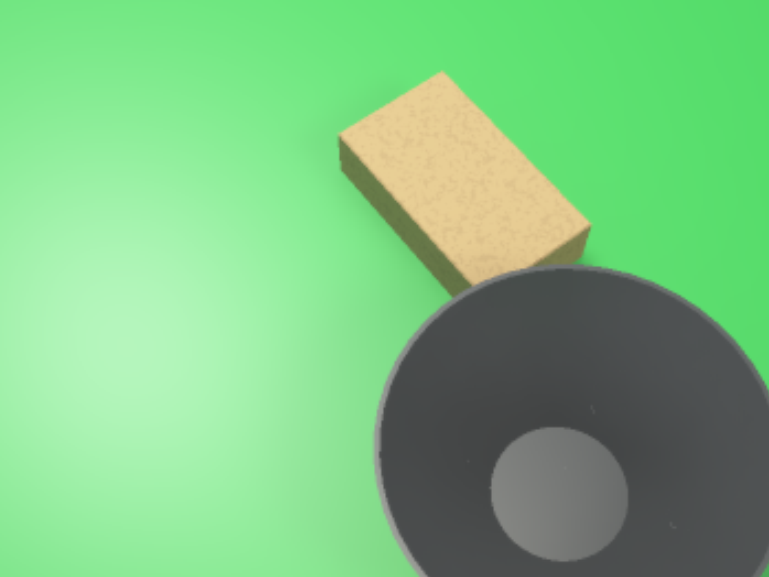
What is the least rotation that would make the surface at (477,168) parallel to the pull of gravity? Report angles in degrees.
Approximately 90°
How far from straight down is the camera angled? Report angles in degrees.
Approximately 27°
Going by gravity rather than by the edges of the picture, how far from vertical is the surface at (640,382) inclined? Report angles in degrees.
Approximately 38°
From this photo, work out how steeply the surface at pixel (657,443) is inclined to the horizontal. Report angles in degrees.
Approximately 51°
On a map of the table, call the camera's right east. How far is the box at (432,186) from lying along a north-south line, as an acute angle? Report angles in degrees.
Approximately 36°
